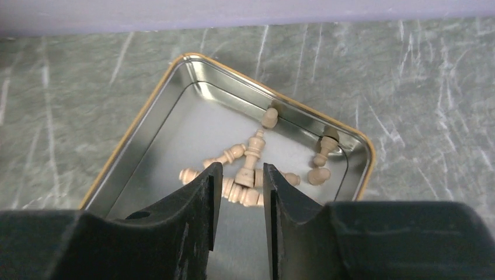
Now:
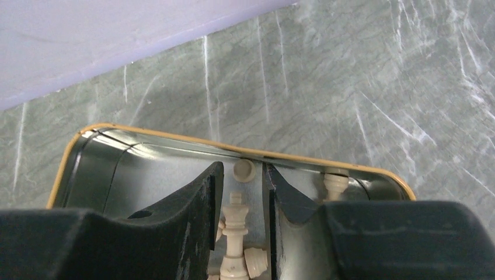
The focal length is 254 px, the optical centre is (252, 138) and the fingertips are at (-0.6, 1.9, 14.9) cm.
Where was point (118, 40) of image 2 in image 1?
[209, 9]
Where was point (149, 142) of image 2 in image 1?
[211, 82]
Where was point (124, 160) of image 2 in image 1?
[185, 92]
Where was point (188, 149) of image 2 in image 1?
[234, 95]
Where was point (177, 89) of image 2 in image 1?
[238, 55]
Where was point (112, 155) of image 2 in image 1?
[183, 83]
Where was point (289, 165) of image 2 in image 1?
[299, 125]
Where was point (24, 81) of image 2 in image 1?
[138, 17]
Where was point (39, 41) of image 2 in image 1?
out of view
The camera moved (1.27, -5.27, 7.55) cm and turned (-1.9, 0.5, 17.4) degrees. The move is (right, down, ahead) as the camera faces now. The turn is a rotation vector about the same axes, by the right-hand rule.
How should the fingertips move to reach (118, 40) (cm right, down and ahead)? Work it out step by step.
Match in image 1: (209, 9)
Lens distortion: small
Corrected for the turn = (209, 9) rotated by (1.9, -0.5, -17.4) degrees = (167, 18)
Parallax in x = 167 − 118 = 49 px
Pixels from centre = 167 − 252 = -85 px
Depth = (focal length × move right − pixels from centre × move ahead) ÷ parallax = (254 × 1.27 − (-85) × 7.55) ÷ 49 = (322.58 − (-641.75)) ÷ 49 = 964.33 ÷ 49 = 19.7 cm
Right of the camera = (x − centre x) × depth ÷ focal length = (118 − 252) × 19.7 ÷ 254 = -10.4 cm
Down from the camera = (y − centre y) × depth ÷ focal length = (40 − 138) × 19.7 ÷ 254 = -7.6 cm
From the fingertips = (right, down, depth) − fingertips = (-10.4, -7.6, 19.7) − (-0.6, 1.9, 14.9) = (-9.8, -9.5, 4.8) cm
Between the fingers? no
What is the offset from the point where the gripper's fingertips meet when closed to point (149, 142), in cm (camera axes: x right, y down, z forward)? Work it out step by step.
Match in image 1: (211, 82)
Lens distortion: small
Corrected for the turn = (211, 82) rotated by (1.9, -0.5, -17.4) degrees = (192, 88)
Parallax in y = 88 − 142 = -54 px
Pixels from centre = 88 − 138 = -50 px
Depth = (focal length × move down − pixels from centre × move ahead) ÷ parallax = (254 × (-5.27) − (-50) × 7.55) ÷ (-54) = (-1338.58 − (-377.5)) ÷ (-54) = -961.08 ÷ (-54) = 17.8 cm
Right of the camera = (x − centre x) × depth ÷ focal length = (149 − 252) × 17.8 ÷ 254 = -7.2 cm
Down from the camera = (y − centre y) × depth ÷ focal length = (142 − 138) × 17.8 ÷ 254 = 0.3 cm
From the fingertips = (right, down, depth) − fingertips = (-7.2, 0.3, 17.8) − (-0.6, 1.9, 14.9) = (-6.6, -1.6, 2.9) cm
Between the fingers? no
